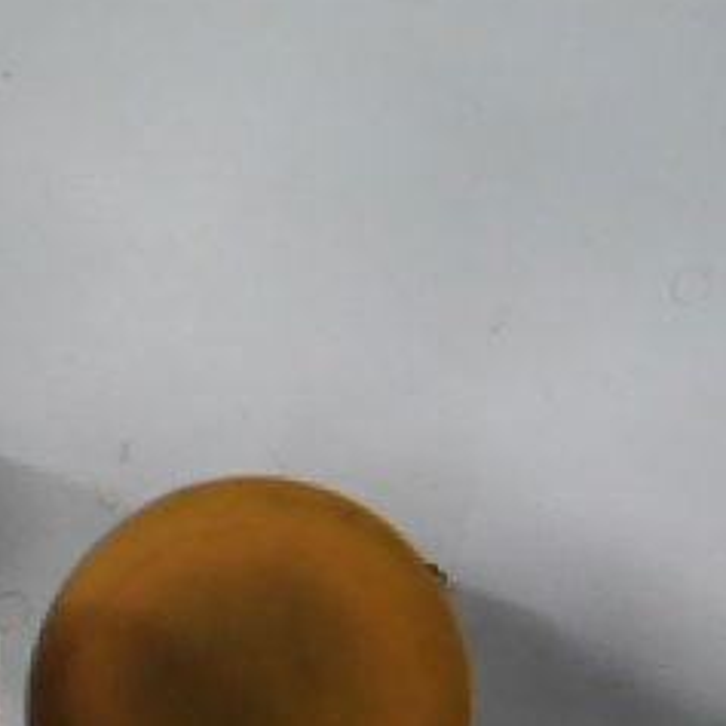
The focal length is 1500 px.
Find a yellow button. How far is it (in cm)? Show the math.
Location: (249, 699)
Edge pixels: (29, 706), (473, 706)
Size in pixels = 473 − 29 = 444 px
Actual size ≈ 3.9 cm
Depth = focal length × actual size / size in pixels = 1500 × 3.9 / 444 = 13.2 cm
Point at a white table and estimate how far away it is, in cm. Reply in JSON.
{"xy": [482, 1], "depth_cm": 22.9}
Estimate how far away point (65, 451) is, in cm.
21.1
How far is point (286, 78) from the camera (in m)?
0.226
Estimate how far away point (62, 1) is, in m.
0.230
